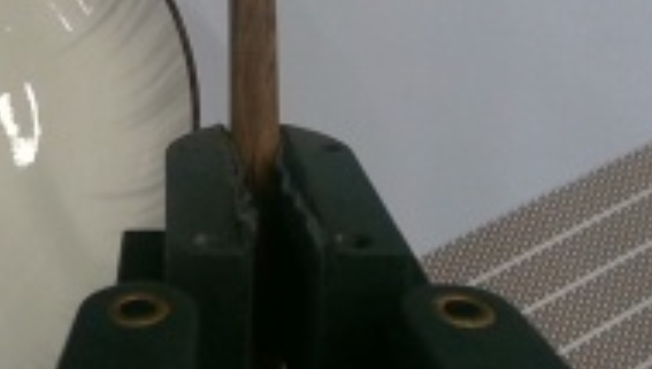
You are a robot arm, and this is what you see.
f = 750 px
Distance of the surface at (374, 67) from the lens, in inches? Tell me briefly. The range from the camera to the surface at (374, 67) is 9.4 inches.
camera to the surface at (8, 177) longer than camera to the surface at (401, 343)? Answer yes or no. Yes.
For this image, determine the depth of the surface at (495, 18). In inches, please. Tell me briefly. The surface at (495, 18) has a depth from the camera of 10.2 inches.
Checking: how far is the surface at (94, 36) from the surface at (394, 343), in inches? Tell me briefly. Between the surface at (94, 36) and the surface at (394, 343), the distance is 5.8 inches.
